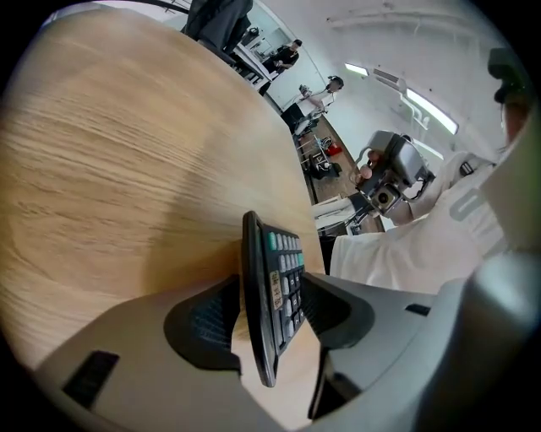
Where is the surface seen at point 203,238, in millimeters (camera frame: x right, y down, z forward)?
(-50, 19, 90)

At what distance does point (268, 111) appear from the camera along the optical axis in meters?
0.368

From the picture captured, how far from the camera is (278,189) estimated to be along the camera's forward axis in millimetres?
223

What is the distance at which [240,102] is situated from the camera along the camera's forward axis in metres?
0.224

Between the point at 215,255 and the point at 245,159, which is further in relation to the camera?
the point at 245,159

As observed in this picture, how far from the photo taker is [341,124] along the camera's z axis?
11.705ft

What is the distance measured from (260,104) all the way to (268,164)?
28.6 cm

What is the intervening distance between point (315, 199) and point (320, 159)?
119.2 centimetres

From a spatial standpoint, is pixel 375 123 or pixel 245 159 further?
pixel 375 123

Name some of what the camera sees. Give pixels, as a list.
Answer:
- calculator (277, 274)

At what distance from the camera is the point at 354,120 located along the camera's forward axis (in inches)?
129.93

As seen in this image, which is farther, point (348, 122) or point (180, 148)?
point (348, 122)

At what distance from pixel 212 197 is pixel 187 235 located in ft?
0.139

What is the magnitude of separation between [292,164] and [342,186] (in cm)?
332.5

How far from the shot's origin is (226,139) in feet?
0.489

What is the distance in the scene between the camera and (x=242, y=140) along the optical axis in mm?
179

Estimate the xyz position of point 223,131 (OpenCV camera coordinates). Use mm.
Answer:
(-61, -111, 150)

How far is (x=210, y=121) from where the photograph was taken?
0.442ft
